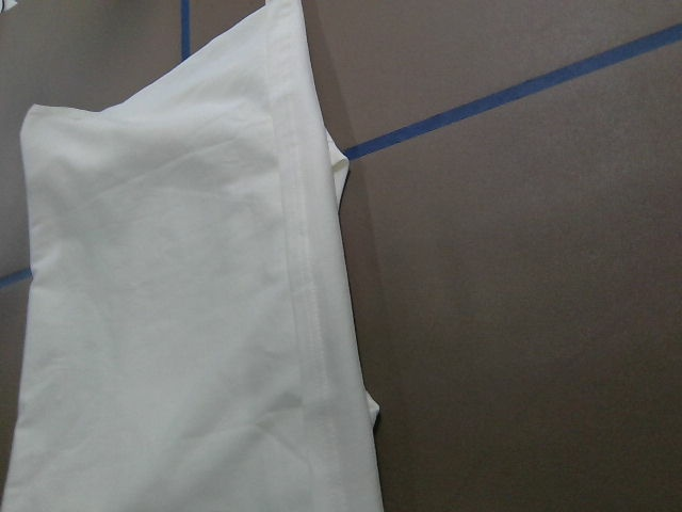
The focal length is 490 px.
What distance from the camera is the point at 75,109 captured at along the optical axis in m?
0.466

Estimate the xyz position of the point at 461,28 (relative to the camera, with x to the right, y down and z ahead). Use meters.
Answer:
(0.082, -0.154, 0.336)

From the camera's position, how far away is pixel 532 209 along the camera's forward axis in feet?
0.913

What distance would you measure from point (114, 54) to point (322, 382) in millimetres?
415

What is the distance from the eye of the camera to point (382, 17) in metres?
0.369

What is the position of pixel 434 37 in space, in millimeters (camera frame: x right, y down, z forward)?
(64, -151, 343)

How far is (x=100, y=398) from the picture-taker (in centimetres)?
36.8

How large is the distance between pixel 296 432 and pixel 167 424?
100 mm

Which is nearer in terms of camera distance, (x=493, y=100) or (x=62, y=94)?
(x=493, y=100)

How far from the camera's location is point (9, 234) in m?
0.486

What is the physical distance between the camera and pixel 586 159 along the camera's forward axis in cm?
27.4

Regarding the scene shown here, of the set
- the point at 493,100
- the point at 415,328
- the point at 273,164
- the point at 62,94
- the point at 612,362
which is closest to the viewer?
the point at 612,362

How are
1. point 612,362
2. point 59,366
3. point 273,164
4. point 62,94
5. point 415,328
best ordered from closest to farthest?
point 612,362 < point 415,328 < point 273,164 < point 59,366 < point 62,94

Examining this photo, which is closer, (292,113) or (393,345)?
(393,345)

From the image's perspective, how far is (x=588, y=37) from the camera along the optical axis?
296mm

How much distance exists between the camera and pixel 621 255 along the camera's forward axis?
0.252 metres

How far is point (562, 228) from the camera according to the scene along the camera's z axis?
269mm

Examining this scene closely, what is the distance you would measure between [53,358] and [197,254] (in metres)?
0.157

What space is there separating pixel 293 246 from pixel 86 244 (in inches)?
7.74

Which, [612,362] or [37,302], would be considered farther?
[37,302]

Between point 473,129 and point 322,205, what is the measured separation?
0.353ft

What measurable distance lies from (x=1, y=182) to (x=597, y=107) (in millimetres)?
562

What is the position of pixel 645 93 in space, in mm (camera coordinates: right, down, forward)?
(168, -89, 272)
